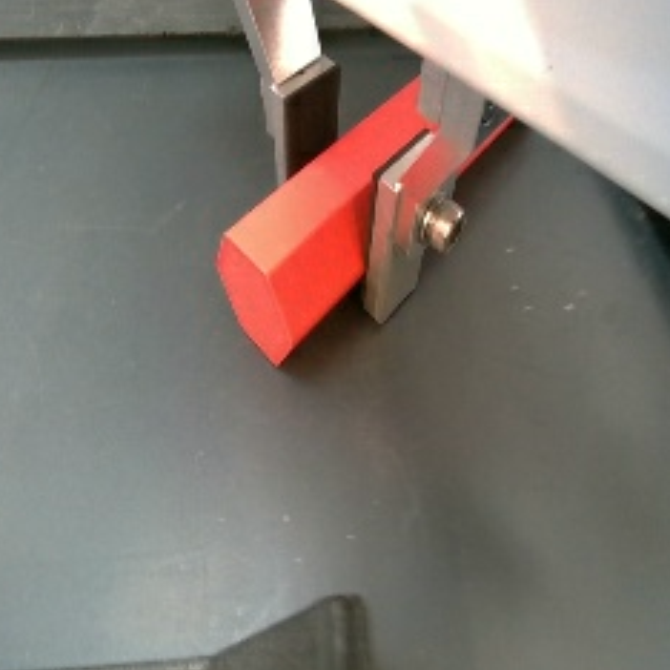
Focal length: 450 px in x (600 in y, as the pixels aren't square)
Q1. Would you say the spot at (456, 310) sits under 20 cm away from the camera?
A1. yes

Q2. What distance separates the spot at (370, 61) from the camera, in centimetres? Digits only.
A2. 21.7

Q3. How much distance lies between the spot at (370, 61) and the spot at (645, 333), point to point, in centimetres? Digits only.
A3. 14.7

Q4. In this picture, how far from the camera is the spot at (596, 516), in centimetres? Digits only.
A4. 11.4

Q5. From where this photo was taken, how far away is the spot at (193, 462), in centimetres? Digits only.
A5. 11.8

Q6. What's the depth to the spot at (196, 293), in centimetres? Digits only.
A6. 14.6

